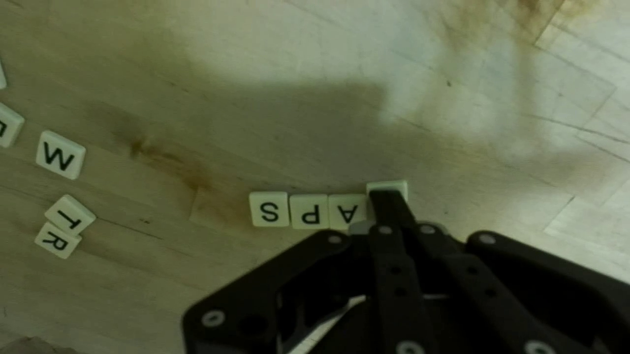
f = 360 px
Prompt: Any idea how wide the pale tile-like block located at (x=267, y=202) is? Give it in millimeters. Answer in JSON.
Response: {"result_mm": 19}

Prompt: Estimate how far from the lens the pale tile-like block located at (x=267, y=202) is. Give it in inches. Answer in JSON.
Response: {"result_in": 7}

